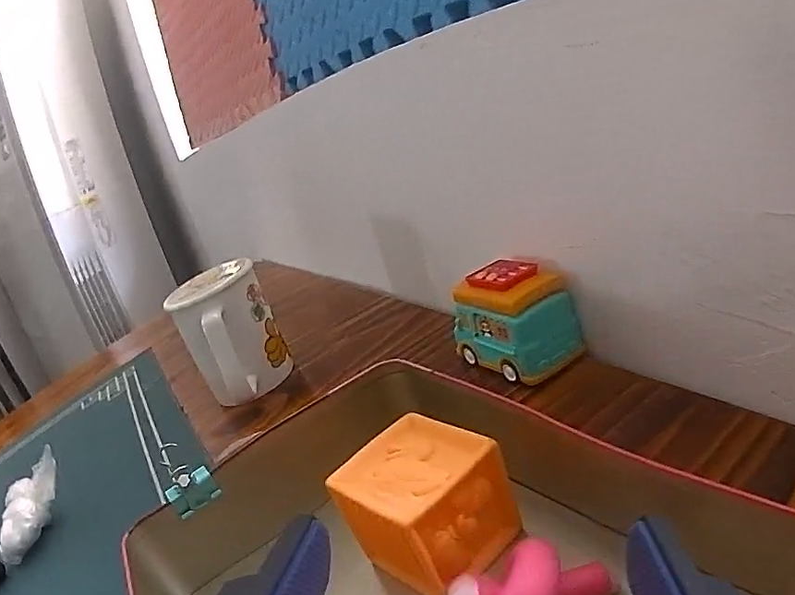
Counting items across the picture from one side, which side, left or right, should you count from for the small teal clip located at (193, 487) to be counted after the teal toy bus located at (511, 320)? right
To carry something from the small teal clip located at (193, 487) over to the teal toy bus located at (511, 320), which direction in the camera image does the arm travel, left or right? right
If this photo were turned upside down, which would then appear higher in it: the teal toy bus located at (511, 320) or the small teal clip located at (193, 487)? the small teal clip
